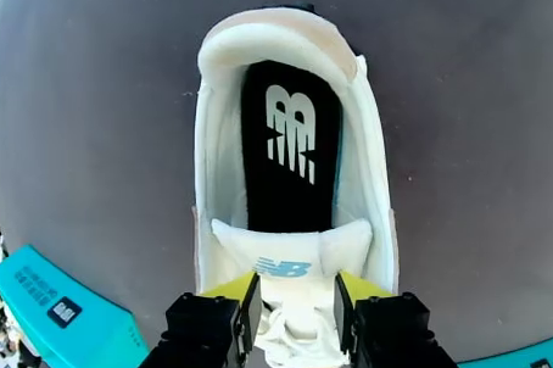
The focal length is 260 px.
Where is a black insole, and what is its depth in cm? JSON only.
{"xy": [291, 109], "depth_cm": 14.2}
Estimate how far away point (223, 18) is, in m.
0.17
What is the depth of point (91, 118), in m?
0.21
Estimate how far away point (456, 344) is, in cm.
23.6
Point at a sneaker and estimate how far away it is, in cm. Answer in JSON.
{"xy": [294, 196], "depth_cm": 16.1}
